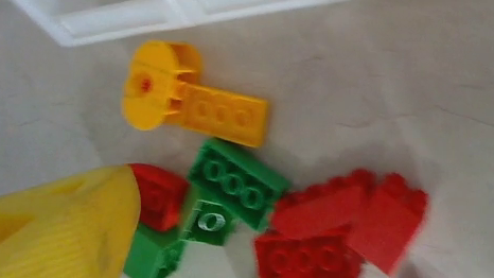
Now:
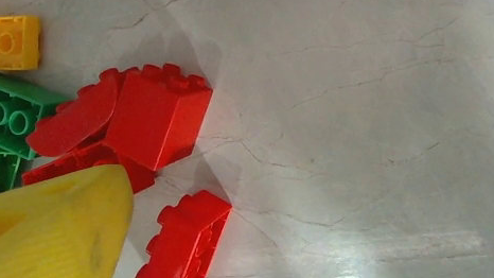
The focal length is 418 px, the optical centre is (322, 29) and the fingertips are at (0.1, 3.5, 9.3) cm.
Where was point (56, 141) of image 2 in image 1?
[299, 227]
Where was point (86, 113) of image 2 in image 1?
[331, 208]
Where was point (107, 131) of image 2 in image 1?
[347, 227]
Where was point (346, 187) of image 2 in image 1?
out of view
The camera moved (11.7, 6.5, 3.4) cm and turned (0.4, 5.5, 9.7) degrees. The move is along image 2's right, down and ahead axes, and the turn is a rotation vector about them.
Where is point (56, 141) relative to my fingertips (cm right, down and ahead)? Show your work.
Match in image 1: (299, 227)
Lens distortion: small
With the camera's turn undone = (299, 227) rotated by (-0.4, -5.5, -9.7) degrees = (293, 236)
Parallax in x = 293 - 56 = 237 px
Pixels from centre = 293 - 322 = -29 px
Depth = (focal length * move right - pixels from centre * move ahead) / parallax = (418 * 11.7 - (-29) * 3.4) / 237 = (4890.6 - (-98.6)) / 237 = 4989.2 / 237 = 21.1 cm
Right of the camera: about -13.6 cm
Down from the camera: about 5.8 cm
From the fingertips = (right, down, depth) - fingertips = (-13.6, 5.8, 21.1) - (0.1, 3.5, 9.3) = (-13.7, 2.3, 11.8) cm
Between the fingers? no
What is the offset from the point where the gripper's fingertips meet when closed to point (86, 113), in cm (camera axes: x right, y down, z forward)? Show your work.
Match in image 1: (331, 208)
Lens distortion: small
With the camera's turn undone = (331, 208) rotated by (-0.4, -5.5, -9.7) degrees = (321, 211)
Parallax in x = 321 - 86 = 235 px
Pixels from centre = 321 - 322 = -1 px
Depth = (focal length * move right - pixels from centre * move ahead) / parallax = (418 * 11.7 - (-1) * 3.4) / 235 = (4890.6 - (-3.4)) / 235 = 4894 / 235 = 20.8 cm
Right of the camera: about -11.9 cm
Down from the camera: about 4.2 cm
From the fingertips = (right, down, depth) - fingertips = (-11.9, 4.2, 20.8) - (0.1, 3.5, 9.3) = (-12.0, 0.7, 11.5) cm
Between the fingers? no
